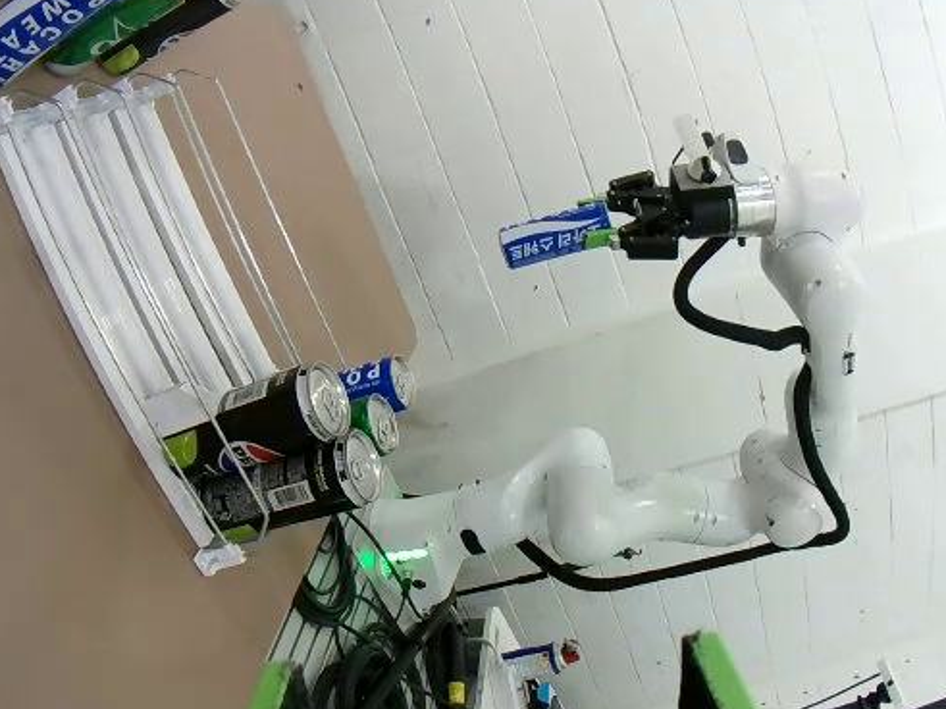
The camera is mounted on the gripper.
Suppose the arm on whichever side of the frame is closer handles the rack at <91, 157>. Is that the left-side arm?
yes

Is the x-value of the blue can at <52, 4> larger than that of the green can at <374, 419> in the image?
no

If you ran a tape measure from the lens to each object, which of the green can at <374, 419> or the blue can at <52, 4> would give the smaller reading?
the blue can

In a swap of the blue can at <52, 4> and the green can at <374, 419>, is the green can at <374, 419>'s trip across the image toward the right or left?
left

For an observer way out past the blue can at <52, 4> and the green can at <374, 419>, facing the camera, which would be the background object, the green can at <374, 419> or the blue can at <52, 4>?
the blue can

